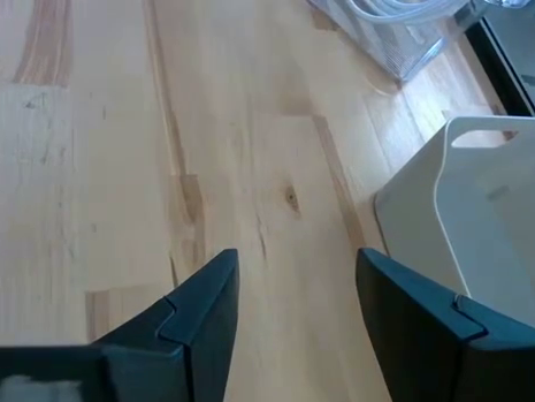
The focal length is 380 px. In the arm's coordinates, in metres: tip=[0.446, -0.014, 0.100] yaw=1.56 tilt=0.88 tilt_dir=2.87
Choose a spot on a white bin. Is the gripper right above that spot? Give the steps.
White bin: at (506, 220)
Spot straight below the gripper: (230, 331)
Gap right in the picture: about 0.225 m
Gap up in the picture: about 0.097 m
Picture right, in the arm's axes = (cos(yaw), sin(yaw)) = (cos(1.56), sin(1.56)) = (0.011, 1.000)
Picture up, in the arm's axes = (-sin(yaw), cos(yaw)) = (-1.000, 0.011)
Move = gap right * picture right + gap up * picture up = 0.225 * (0.011, 1.000) + 0.097 * (-1.000, 0.011) = (-0.095, 0.226) m
New position = tip + move = (0.446, -0.014) + (-0.095, 0.226) = (0.351, 0.212) m
Length of the move = sqrt((-0.095)^2 + 0.226^2) = 0.245 m
Lined up (within 0.02 m)? 0.245 >= 0.02, so no
